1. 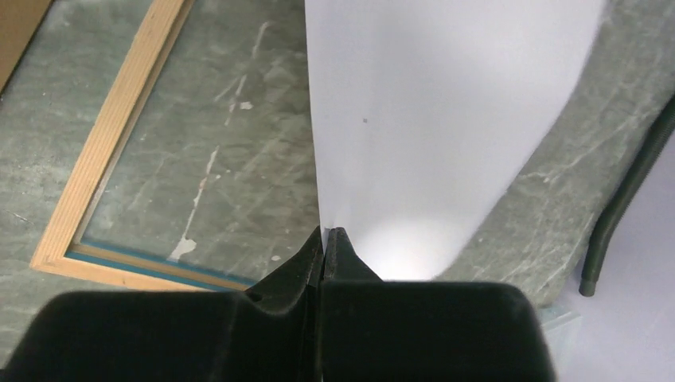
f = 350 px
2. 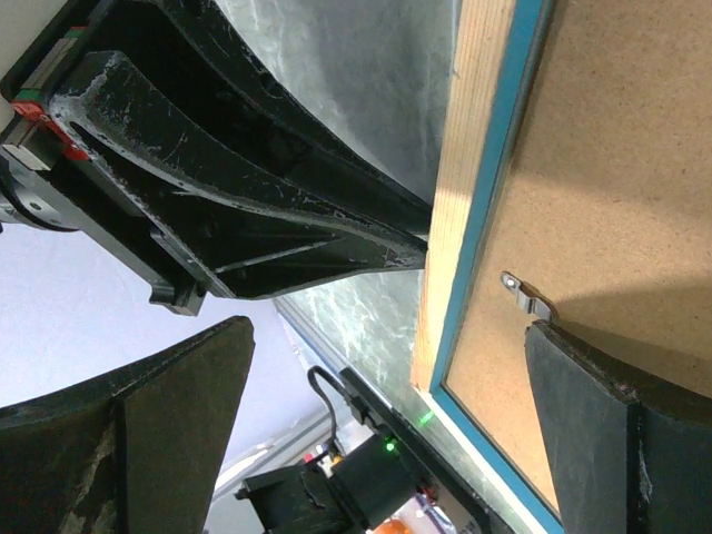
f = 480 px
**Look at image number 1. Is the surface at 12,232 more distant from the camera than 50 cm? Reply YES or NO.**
NO

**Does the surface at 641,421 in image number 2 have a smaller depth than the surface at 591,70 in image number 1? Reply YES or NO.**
YES

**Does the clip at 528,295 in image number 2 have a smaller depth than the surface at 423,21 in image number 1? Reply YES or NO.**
YES

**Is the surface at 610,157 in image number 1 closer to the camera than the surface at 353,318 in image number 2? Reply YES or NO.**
NO

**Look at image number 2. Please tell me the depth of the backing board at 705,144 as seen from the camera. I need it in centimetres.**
about 7.8 cm

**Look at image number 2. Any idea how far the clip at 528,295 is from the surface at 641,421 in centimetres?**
about 7.5 cm

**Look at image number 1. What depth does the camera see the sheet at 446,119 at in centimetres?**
about 32.3 cm

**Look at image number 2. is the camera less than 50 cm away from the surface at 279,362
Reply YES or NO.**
NO

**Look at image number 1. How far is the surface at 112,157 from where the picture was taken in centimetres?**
about 23.8 cm

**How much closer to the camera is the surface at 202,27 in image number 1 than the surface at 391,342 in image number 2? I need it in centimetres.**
9.5 cm

